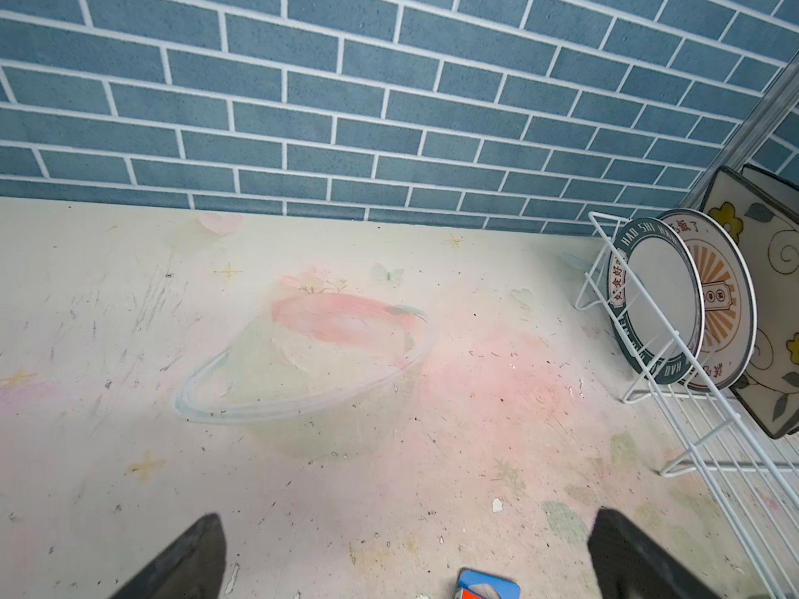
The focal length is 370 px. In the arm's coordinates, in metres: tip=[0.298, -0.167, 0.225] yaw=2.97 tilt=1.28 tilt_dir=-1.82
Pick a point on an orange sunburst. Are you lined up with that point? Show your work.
Orange sunburst: pixel (725, 317)
Going straight down, the gripper lands: below the picture
Error right in the picture ≈ 0.356 m
Error up in the picture ≈ 0.233 m
Picture right, in the arm's axes = (cos(yaw), sin(yaw)) = (cos(2.97), sin(2.97)) = (-0.985, 0.171)
Picture up, in the arm's axes = (-sin(yaw), cos(yaw)) = (-0.171, -0.985)
Move = error right · picture right + error up · picture up = 0.356 · (-0.985, 0.171) + 0.233 · (-0.171, -0.985) = (-0.391, -0.169) m
Target = tip + move = (0.298, -0.167) + (-0.391, -0.169) = (-0.093, -0.336) m
Distance to move = √((-0.391)² + (-0.169)²) = 0.426 m
Lined up (within 0.02 m)? 0.426 ≥ 0.02, so no
